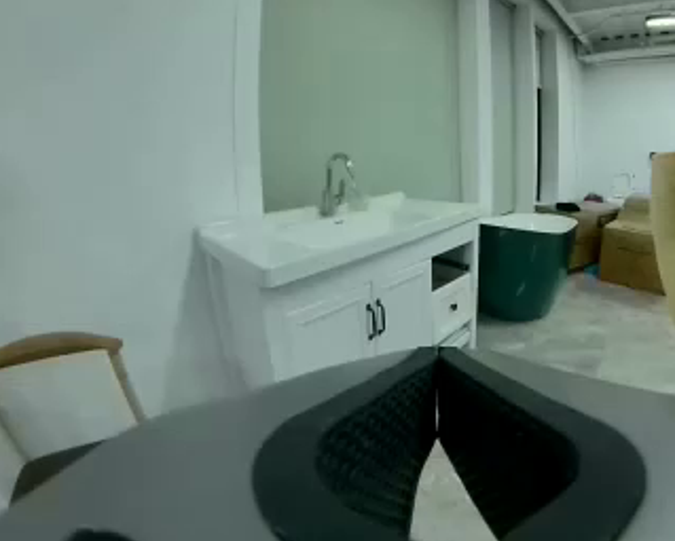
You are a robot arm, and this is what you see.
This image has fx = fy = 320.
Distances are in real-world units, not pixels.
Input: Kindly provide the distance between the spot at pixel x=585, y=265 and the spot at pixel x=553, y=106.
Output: Roughly 197.6 centimeters.
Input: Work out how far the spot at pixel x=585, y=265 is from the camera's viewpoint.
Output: Roughly 222.8 centimeters.
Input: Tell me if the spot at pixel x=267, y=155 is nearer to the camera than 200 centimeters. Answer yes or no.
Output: Yes.
